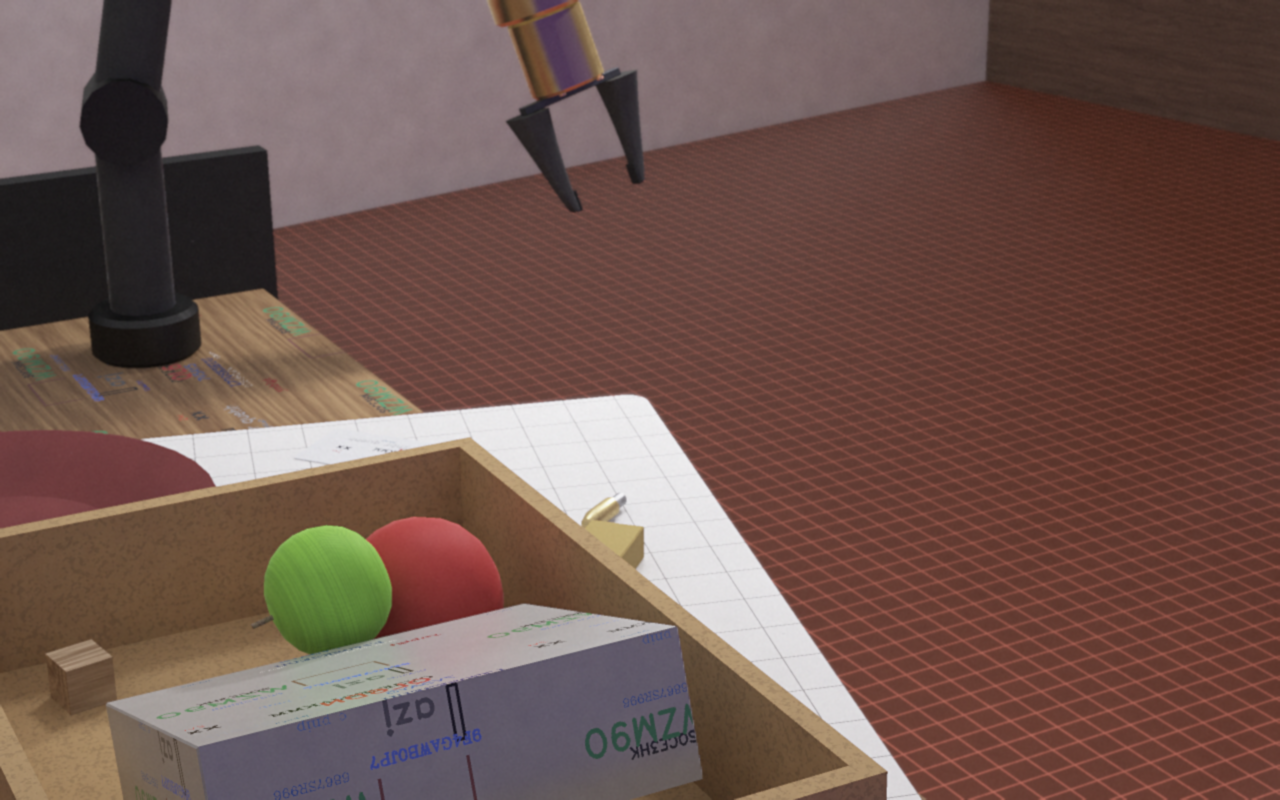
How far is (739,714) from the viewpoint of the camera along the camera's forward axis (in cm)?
88.5

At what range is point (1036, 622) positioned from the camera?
2476mm

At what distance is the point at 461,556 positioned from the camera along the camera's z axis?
3.254 ft

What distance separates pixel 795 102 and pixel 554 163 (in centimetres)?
347.1

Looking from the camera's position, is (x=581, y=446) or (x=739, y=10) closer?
(x=581, y=446)

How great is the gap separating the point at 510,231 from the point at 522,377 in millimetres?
830

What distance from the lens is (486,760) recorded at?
79.7 cm

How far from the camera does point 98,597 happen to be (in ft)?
3.450

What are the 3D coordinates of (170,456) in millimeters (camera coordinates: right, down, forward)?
(-281, 34, 1251)

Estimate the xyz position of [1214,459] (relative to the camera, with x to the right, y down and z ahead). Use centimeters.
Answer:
(80.8, 8.4, 294.4)

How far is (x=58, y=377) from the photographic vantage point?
1.455m

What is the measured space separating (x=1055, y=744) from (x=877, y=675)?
9.12 inches

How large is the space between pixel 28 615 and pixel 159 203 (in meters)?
0.485

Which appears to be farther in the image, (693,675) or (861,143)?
(861,143)

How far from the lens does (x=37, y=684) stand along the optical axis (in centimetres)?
102.8

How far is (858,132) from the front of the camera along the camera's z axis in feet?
15.751

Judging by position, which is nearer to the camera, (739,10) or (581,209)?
(581,209)
